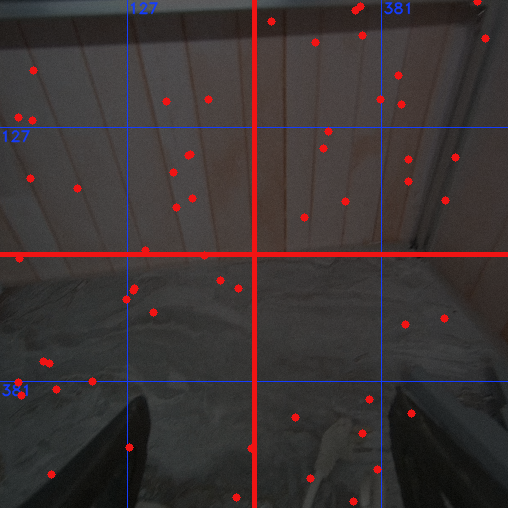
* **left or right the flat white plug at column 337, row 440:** right
